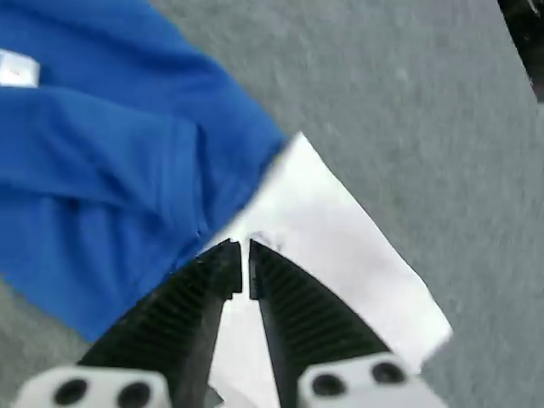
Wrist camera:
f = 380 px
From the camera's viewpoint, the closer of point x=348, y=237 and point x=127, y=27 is point x=127, y=27.
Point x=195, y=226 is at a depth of 21.2 cm.
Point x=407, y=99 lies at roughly 27.3 cm from the camera.
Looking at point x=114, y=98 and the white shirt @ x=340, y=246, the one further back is the white shirt @ x=340, y=246.
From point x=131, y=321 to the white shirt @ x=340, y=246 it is 17.4 cm.
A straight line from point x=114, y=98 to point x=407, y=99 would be 19.3 cm long.
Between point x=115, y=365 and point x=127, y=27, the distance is 17.4 cm.
